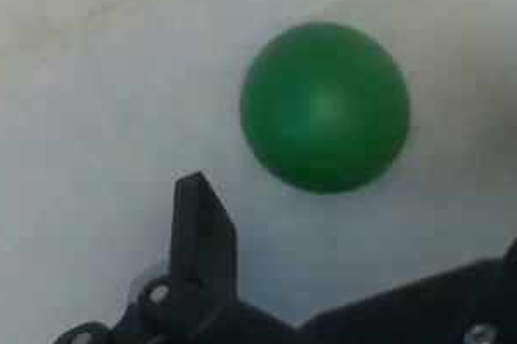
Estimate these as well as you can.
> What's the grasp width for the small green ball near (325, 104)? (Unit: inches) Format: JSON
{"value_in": 1.6}
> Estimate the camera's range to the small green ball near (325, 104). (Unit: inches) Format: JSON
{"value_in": 9.9}
